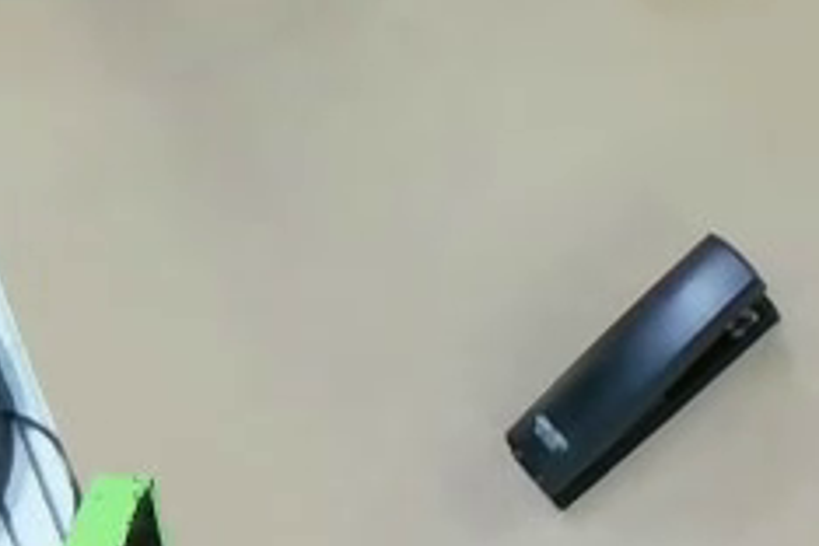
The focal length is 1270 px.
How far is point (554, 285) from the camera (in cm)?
53.5
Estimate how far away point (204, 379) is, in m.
0.54
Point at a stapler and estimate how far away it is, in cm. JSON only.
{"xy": [645, 362], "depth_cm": 45.9}
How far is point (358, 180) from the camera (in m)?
0.58
